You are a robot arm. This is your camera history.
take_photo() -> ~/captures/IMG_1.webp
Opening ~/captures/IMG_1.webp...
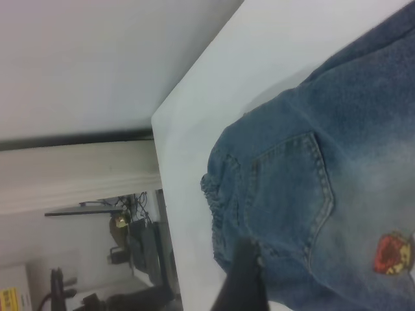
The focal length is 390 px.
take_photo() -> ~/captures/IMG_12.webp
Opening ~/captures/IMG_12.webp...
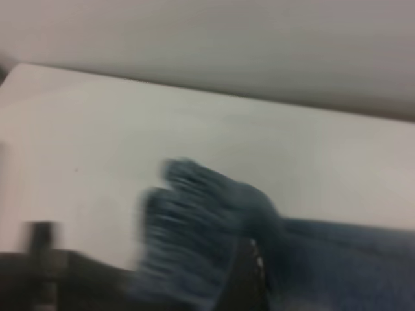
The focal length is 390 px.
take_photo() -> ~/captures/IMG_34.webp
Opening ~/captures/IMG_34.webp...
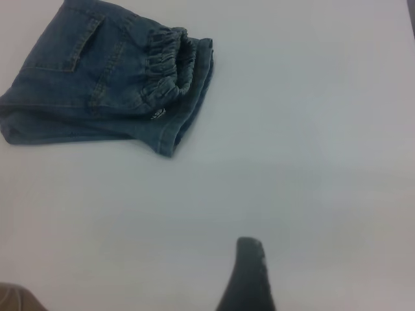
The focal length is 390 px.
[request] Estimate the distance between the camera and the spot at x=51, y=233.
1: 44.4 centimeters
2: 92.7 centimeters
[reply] 1
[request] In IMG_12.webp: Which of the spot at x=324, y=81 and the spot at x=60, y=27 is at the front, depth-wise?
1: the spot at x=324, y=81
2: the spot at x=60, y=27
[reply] 1
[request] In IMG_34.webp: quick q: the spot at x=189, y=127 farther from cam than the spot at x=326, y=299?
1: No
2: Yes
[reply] 2
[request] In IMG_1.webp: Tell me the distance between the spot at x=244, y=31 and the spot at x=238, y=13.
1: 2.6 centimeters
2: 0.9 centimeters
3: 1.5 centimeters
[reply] 1
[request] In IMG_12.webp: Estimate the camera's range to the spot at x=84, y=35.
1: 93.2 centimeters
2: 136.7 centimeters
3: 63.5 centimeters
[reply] 3
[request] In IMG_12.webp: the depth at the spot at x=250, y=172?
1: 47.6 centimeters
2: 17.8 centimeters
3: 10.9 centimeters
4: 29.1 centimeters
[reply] 1
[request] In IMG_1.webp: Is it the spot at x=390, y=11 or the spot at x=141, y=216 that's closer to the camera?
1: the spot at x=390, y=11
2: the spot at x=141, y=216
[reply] 1
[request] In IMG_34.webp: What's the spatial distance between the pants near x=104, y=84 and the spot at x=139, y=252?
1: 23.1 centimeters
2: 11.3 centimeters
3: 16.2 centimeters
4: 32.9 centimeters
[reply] 1
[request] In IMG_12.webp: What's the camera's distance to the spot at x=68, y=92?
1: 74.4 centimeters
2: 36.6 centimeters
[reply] 1
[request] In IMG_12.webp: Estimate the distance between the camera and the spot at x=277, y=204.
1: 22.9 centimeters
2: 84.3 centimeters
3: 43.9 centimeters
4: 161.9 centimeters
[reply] 3
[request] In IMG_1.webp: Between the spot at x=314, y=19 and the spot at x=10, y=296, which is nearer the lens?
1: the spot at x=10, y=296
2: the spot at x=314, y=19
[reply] 2
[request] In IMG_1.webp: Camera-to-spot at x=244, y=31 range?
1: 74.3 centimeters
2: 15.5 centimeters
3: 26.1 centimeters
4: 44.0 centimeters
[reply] 4
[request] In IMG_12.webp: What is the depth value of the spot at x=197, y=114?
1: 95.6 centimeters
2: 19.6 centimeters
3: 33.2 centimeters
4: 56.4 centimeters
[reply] 4
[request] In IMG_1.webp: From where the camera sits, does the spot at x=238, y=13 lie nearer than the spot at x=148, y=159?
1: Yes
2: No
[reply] 1
